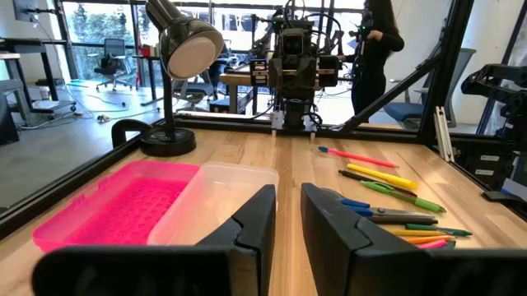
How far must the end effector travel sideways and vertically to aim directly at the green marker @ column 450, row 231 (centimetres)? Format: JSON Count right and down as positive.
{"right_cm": 25.4, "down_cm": 18.2}
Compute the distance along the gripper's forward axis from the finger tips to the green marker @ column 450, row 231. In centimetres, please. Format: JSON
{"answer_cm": 22.0}
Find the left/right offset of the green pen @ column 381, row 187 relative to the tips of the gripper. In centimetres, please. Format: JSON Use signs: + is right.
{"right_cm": 20.0}
